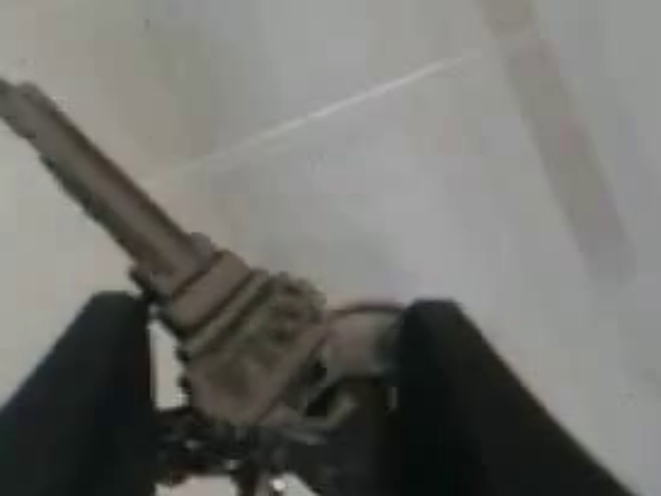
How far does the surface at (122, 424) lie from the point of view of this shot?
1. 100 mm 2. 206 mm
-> 1. 100 mm
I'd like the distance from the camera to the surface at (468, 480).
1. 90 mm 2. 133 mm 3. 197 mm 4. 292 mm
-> 1. 90 mm
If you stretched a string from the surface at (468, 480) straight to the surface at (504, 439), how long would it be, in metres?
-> 0.006 m
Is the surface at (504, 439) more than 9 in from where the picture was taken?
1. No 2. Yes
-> 1. No
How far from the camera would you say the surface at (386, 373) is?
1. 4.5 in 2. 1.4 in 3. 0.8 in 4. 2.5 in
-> 1. 4.5 in
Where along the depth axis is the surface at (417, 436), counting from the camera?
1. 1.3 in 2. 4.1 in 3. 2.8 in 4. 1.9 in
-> 2. 4.1 in
